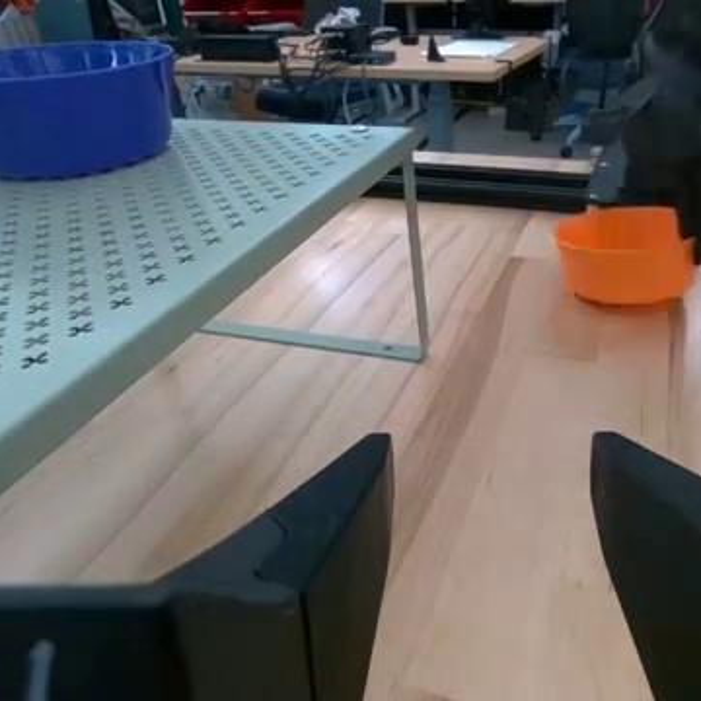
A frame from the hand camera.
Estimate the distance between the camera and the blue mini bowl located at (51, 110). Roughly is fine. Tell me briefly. 0.27 m from the camera.
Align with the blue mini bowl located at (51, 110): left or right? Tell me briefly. Left for the blue mini bowl located at (51, 110).
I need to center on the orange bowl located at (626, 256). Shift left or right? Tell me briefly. Going by the photo, right.
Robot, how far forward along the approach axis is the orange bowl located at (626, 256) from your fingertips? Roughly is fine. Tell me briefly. 0.36 m forward.
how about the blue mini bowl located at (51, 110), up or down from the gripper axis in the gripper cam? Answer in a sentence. I'd say up.
